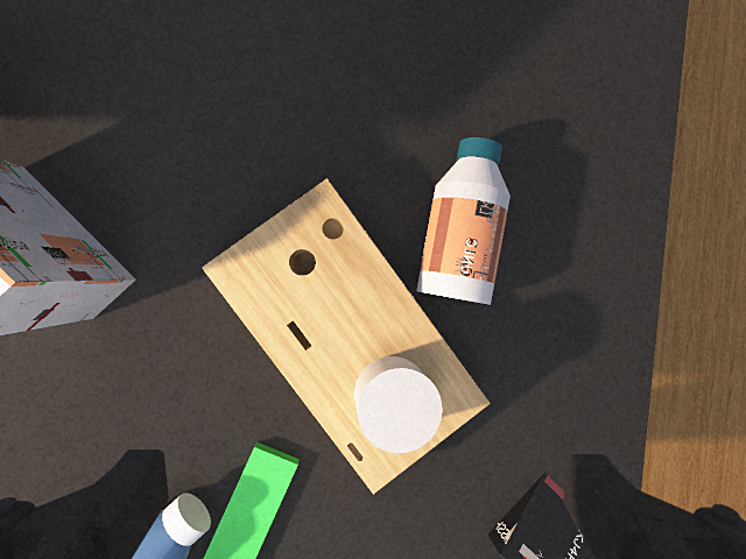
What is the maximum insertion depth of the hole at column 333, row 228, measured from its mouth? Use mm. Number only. 12
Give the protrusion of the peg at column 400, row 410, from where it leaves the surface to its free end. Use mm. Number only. 39
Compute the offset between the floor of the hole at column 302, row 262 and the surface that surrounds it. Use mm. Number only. 34
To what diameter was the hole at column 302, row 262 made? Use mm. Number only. 17
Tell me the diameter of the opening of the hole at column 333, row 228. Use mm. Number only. 14
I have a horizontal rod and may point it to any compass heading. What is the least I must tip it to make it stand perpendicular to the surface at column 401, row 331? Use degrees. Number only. 90
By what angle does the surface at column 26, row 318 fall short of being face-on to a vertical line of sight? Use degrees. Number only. 90
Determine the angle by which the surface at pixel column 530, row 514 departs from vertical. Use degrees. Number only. 68
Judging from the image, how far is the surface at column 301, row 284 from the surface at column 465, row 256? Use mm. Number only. 109
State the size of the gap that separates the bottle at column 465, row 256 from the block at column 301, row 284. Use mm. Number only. 6
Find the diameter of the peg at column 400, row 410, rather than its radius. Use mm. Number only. 50
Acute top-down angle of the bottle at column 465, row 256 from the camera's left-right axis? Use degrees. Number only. 80
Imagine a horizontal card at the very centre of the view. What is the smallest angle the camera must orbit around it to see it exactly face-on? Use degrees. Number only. 5
